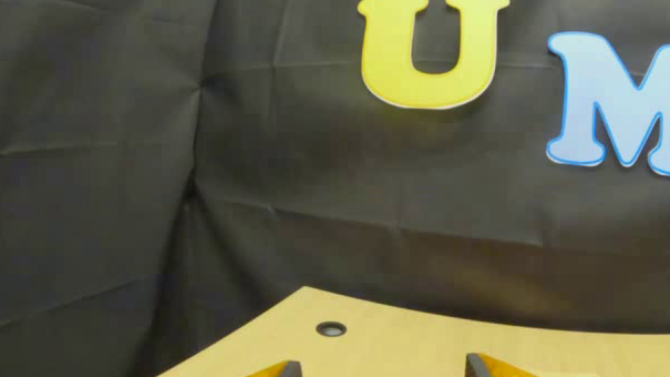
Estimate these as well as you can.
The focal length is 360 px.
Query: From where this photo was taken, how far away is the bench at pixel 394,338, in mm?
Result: Approximately 626mm
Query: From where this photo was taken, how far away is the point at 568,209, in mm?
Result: Approximately 632mm
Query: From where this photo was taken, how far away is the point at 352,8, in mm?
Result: Approximately 891mm
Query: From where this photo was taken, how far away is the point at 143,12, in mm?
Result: Approximately 908mm
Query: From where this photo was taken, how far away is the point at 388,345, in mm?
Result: Approximately 604mm
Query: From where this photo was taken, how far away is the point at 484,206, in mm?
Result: Approximately 724mm
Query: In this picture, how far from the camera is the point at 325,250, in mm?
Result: Approximately 919mm
